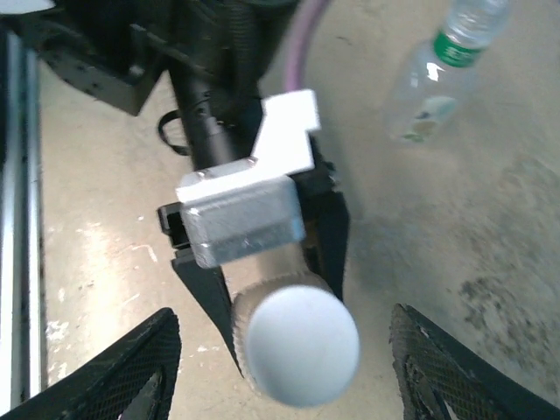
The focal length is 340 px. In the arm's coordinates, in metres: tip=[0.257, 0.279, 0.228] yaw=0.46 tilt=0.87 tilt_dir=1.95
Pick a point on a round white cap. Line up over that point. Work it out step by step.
Round white cap: pixel (302, 339)
Going straight down, the gripper lands at: (280, 328)
Gap right in the image ≈ 0.007 m
Gap up in the image ≈ -0.004 m
Image right, in the arm's axes = (cos(yaw), sin(yaw)) = (cos(0.46), sin(0.46)) = (0.896, 0.444)
Image up, in the arm's axes = (-sin(yaw), cos(yaw)) = (-0.444, 0.896)
Move = gap right · image right + gap up · image up = 0.007 · (0.896, 0.444) + (-0.004) · (-0.444, 0.896) = (0.008, 0.000) m
Goal = tip + move = (0.257, 0.279) + (0.008, 0.000) = (0.265, 0.279) m
Distance to move = √(0.008² + 0.000²) = 0.008 m
Already lined up (within 0.02 m)? 0.008 < 0.02, so yes
